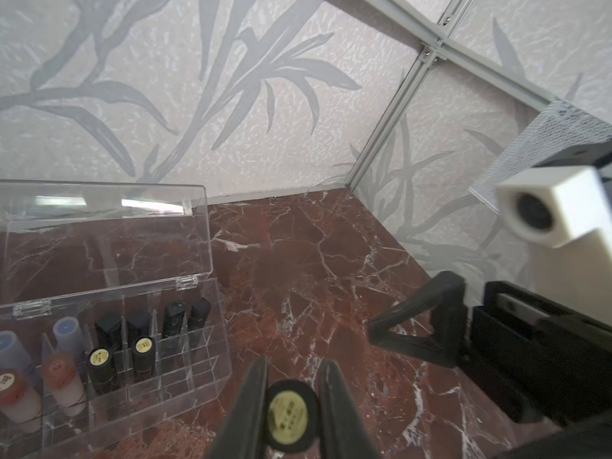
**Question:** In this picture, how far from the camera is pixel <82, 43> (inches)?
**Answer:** 10.7

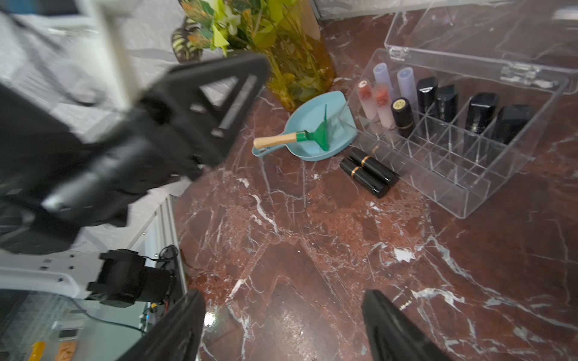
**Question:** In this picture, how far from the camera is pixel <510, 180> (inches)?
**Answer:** 8.3

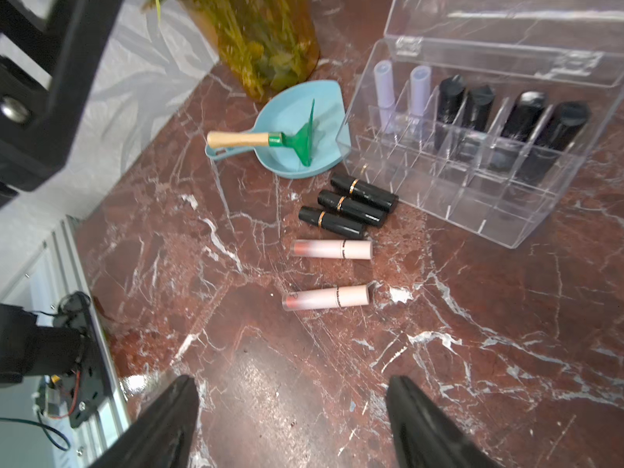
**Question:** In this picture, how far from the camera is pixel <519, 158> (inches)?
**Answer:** 8.5

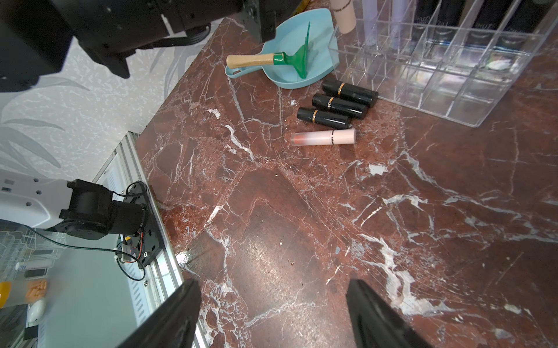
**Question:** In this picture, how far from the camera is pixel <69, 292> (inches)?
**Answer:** 20.3

